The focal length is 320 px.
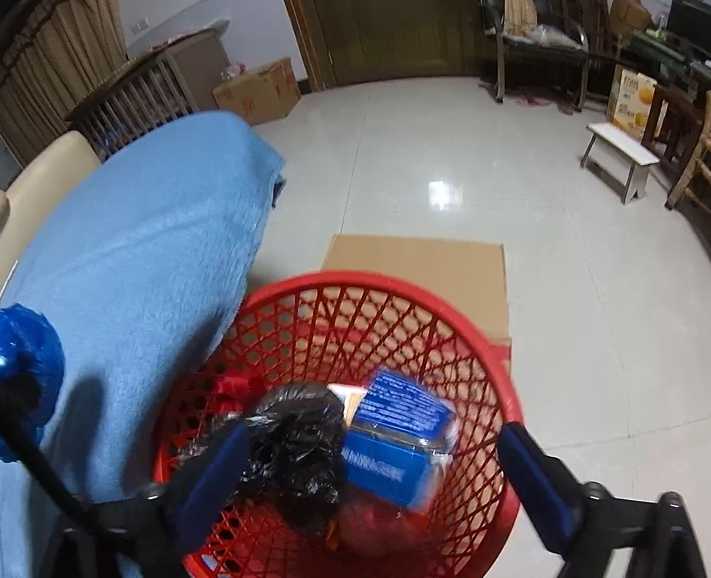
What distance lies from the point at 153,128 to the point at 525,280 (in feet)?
7.882

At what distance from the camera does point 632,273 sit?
31.53 inches

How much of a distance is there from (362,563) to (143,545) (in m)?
0.206

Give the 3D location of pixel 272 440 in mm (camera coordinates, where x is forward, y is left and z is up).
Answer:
(177, 52, -92)

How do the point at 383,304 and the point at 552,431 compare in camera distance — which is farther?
the point at 552,431

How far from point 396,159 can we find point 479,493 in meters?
1.403

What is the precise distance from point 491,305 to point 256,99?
2.155 m

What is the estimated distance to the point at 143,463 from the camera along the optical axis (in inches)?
6.21

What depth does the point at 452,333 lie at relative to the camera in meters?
0.211

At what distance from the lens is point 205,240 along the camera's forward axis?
0.252 m

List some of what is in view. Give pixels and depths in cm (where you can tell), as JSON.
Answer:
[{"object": "black plastic bag", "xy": [297, 443], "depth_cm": 17.9}, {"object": "blurred blue package", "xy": [401, 433]}, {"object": "red mesh basket", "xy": [389, 285]}]

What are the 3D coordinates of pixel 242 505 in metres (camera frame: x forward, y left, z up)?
(0.191, 0.088, -0.159)

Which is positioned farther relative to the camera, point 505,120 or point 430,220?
point 505,120

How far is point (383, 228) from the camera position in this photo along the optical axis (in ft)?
3.651

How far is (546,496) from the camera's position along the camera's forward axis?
6.2 centimetres

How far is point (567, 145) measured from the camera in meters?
1.268

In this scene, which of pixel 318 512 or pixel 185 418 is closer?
pixel 318 512

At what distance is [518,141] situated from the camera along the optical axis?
52.09 inches
